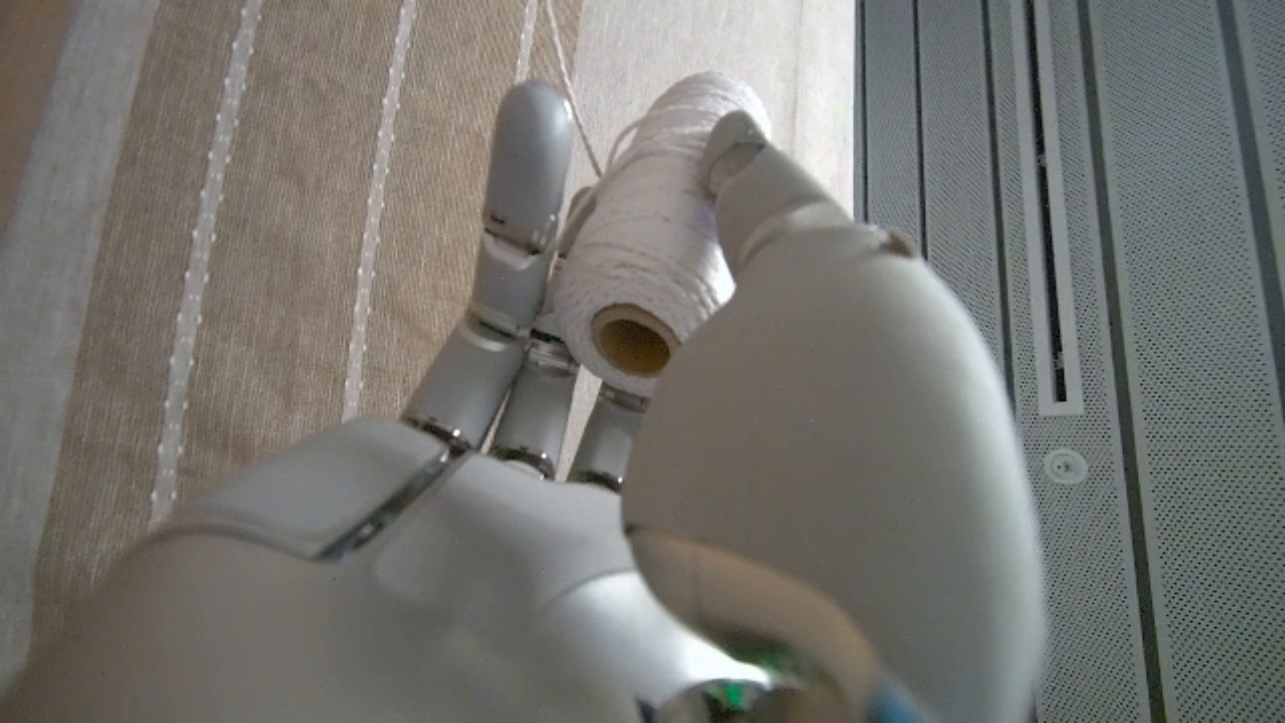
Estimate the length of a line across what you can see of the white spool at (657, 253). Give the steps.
Physical span: about 9.5 cm
Edges: (605, 380), (731, 78)
Span in pixels = sqrt((731 - 605)^2 + (380 - 78)^2) = 327 px
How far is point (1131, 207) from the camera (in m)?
0.866
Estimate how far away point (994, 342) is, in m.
1.028
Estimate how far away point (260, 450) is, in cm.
32.6
